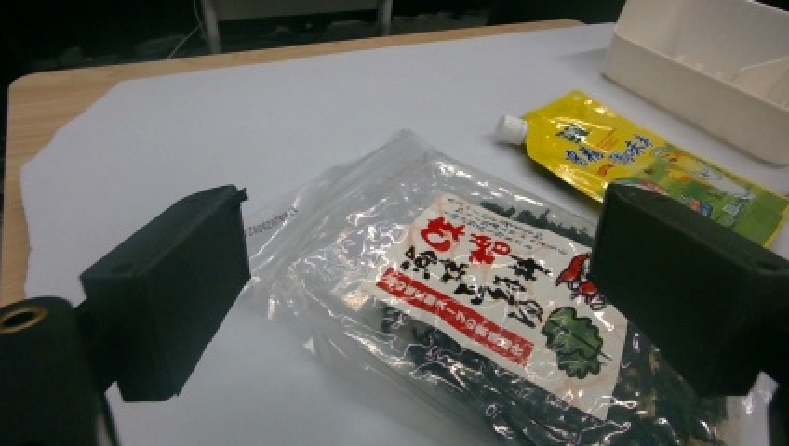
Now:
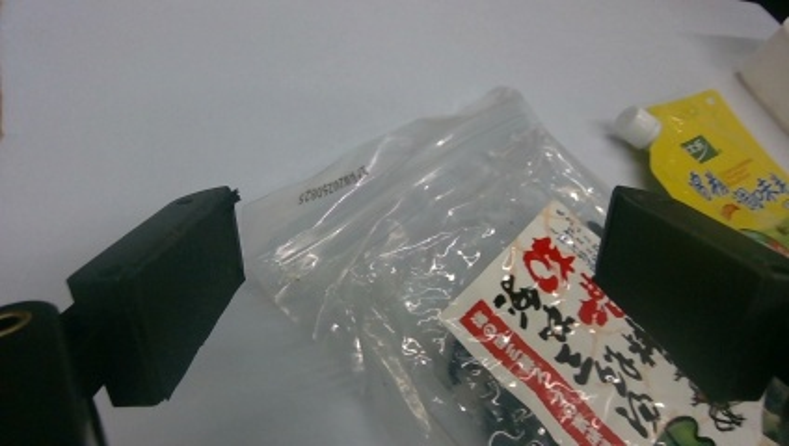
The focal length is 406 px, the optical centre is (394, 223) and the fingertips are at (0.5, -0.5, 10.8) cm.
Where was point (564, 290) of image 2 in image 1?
[457, 247]
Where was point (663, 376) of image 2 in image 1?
[544, 285]
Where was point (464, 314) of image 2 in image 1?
[378, 280]
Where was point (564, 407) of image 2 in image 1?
[466, 322]
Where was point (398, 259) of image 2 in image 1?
[322, 258]
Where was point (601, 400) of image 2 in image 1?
[497, 312]
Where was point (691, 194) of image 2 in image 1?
[569, 165]
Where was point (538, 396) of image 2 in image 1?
[444, 319]
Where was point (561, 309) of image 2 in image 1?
[455, 259]
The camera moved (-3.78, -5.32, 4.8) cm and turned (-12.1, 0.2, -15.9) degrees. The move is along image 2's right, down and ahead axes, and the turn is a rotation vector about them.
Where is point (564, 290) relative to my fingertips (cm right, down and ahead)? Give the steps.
Same point in image 1: (457, 247)
Lens distortion: small
With the camera's turn undone = (457, 247) rotated by (12.1, -0.2, 15.9) degrees = (459, 178)
Shift in y = 178 - 290 = -112 px
Pixels from centre = 178 - 223 = -45 px
Depth = (focal length · move down - pixels from centre · move ahead) / shift = (406 · (-5.32) - (-45) · 4.8) / (-112) = (-2159.92 - (-216)) / (-112) = -1943.92 / (-112) = 17.4 cm
Right of the camera = (x - centre x) · depth / focal length = (564 - 394) · 17.4 / 406 = 7.3 cm
Down from the camera = (y - centre y) · depth / focal length = (290 - 223) · 17.4 / 406 = 2.9 cm
From the fingertips = (right, down, depth) - fingertips = (7.3, 2.9, 17.4) - (0.5, -0.5, 10.8) = (6.8, 3.4, 6.6) cm
Between the fingers? no
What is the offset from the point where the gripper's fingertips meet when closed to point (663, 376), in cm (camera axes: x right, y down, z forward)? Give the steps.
Same point in image 1: (544, 285)
Lens distortion: small
With the camera's turn undone = (544, 285) rotated by (12.1, -0.2, 15.9) degrees = (529, 237)
Shift in y = 237 - 376 = -139 px
Pixels from centre = 237 - 223 = 14 px
Depth = (focal length · move down - pixels from centre · move ahead) / shift = (406 · (-5.32) - 14 · 4.8) / (-139) = (-2159.92 - 67.2) / (-139) = -2227.12 / (-139) = 16.0 cm
Right of the camera = (x - centre x) · depth / focal length = (663 - 394) · 16.0 / 406 = 10.6 cm
Down from the camera = (y - centre y) · depth / focal length = (376 - 223) · 16.0 / 406 = 6.0 cm
From the fingertips = (right, down, depth) - fingertips = (10.6, 6.0, 16.0) - (0.5, -0.5, 10.8) = (10.1, 6.5, 5.2) cm
Between the fingers? no
